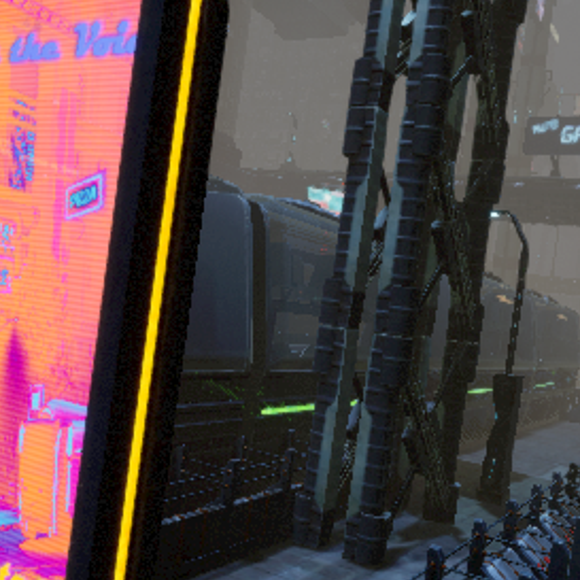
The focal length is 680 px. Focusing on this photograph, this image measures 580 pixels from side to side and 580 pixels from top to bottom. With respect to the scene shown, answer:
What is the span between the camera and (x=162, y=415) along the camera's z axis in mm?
3525

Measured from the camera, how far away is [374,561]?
28.0ft

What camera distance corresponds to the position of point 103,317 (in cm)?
334

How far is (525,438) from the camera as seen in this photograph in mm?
21130

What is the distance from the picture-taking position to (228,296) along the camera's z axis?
10.5 metres

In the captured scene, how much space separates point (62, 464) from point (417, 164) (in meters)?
5.51

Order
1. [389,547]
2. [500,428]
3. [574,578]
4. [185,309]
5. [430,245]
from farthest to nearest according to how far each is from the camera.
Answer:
[500,428] > [430,245] > [389,547] > [574,578] > [185,309]

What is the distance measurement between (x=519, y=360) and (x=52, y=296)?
80.2 ft

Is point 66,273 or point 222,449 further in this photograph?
point 222,449

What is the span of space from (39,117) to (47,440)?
367cm

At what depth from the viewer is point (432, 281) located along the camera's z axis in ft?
30.9

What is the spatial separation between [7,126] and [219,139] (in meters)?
15.0

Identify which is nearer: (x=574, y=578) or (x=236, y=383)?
(x=574, y=578)

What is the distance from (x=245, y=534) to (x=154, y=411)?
18.9 ft

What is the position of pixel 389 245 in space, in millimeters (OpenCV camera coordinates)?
(1352, -559, 8846)

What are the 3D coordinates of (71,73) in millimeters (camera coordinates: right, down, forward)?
(-10641, -10751, 37093)

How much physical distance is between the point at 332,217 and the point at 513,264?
4786 centimetres

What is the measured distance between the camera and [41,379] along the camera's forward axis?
7.46 m

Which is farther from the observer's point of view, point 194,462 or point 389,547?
point 389,547

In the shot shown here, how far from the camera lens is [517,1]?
10851 mm

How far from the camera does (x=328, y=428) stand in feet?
29.8

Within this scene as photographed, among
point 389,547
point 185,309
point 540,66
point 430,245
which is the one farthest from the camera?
point 540,66

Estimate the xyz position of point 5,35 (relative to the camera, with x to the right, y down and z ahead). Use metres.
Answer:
(-12.79, -11.64, 34.66)
